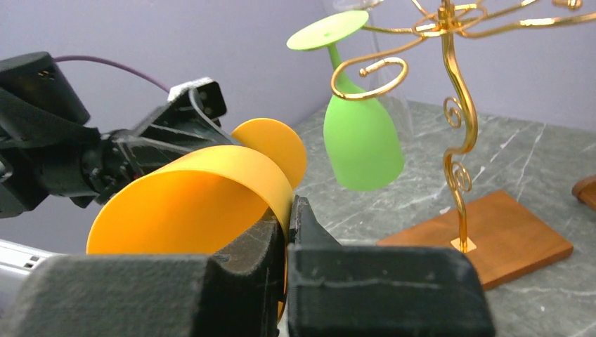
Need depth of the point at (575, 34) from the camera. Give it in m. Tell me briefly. The depth of the point at (575, 34) is 0.47 m.
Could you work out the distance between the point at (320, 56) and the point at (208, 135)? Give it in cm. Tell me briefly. The distance separating the point at (320, 56) and the point at (208, 135) is roughly 74 cm.
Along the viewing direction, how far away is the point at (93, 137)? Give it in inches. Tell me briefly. From the viewpoint of this photo, the point at (93, 137) is 10 in away.
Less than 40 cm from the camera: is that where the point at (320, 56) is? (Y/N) N
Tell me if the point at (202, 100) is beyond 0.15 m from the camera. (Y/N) Y
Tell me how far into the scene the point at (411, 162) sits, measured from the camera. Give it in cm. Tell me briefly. The point at (411, 162) sits 61 cm from the camera.
